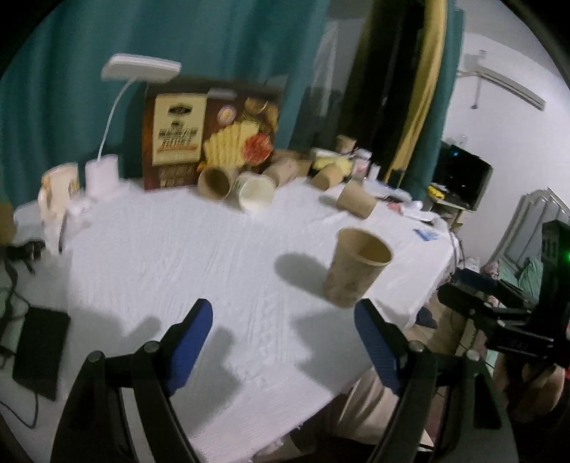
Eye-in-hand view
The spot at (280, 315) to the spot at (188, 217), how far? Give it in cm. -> 24.2 cm
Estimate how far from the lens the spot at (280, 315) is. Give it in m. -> 0.239 m
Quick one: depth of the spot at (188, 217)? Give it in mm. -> 363 mm
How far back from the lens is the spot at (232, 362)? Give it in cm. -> 18.0 cm
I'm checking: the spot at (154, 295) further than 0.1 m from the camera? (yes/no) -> yes
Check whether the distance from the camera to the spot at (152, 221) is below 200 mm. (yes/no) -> no
